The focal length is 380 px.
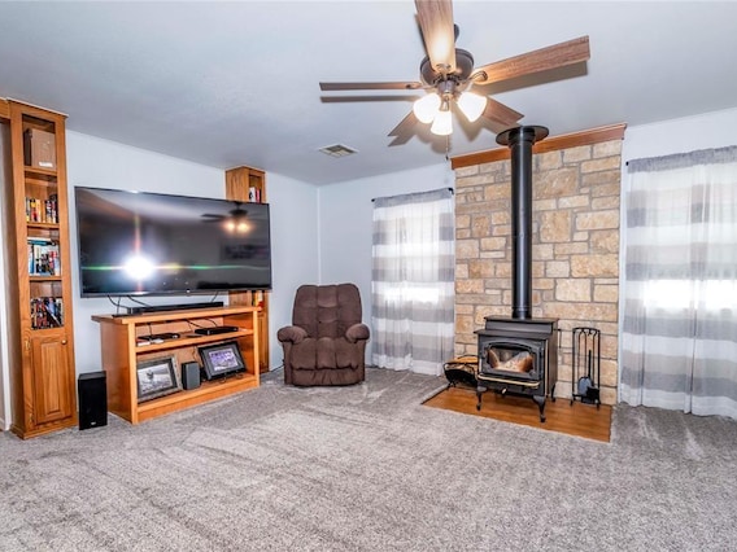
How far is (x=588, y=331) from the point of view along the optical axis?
3.40 meters

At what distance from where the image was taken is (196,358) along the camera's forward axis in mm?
3932

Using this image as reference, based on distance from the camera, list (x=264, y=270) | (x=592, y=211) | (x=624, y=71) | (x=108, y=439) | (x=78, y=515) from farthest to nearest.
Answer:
(x=264, y=270)
(x=592, y=211)
(x=108, y=439)
(x=624, y=71)
(x=78, y=515)

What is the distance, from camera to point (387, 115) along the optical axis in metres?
2.99

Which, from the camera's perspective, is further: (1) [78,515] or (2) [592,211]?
(2) [592,211]

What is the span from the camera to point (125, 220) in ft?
10.8

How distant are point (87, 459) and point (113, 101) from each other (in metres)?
2.42

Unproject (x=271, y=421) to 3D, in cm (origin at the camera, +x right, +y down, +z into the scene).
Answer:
(-77, 117, 305)

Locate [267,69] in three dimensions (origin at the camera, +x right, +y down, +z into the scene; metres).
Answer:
(-0.61, -1.26, 2.33)

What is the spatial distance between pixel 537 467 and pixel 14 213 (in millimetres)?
3933

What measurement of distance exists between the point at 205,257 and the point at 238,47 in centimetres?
218

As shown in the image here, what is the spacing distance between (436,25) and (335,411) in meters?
2.85

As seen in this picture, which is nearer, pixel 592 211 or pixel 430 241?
pixel 592 211

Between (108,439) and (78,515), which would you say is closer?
(78,515)

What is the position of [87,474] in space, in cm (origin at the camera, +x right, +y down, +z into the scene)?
(-166, 118, 230)

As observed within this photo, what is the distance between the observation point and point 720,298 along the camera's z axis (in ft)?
9.56

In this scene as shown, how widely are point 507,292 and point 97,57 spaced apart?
12.1 ft

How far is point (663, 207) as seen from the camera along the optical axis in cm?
311

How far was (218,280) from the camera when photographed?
153 inches

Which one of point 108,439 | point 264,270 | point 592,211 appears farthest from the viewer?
point 264,270

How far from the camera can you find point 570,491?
201cm

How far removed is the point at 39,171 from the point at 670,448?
4.84m

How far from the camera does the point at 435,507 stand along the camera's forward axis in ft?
6.28
